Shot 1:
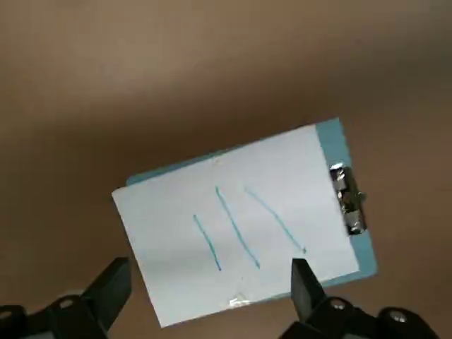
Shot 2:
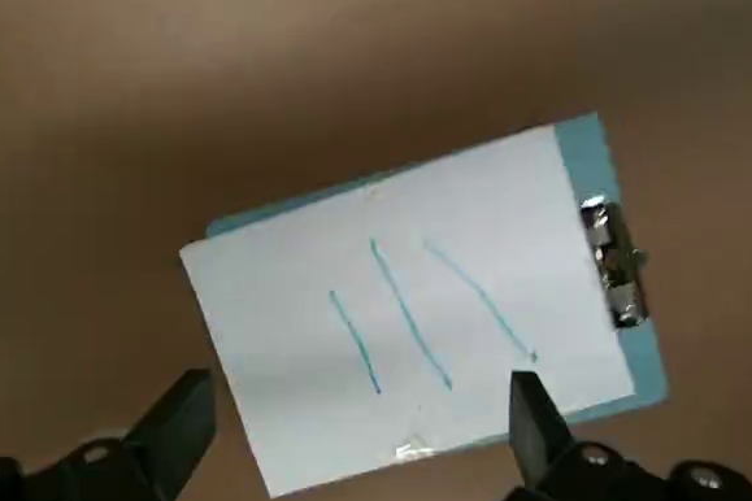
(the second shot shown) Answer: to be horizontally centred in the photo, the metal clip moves left.
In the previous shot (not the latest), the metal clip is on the right.
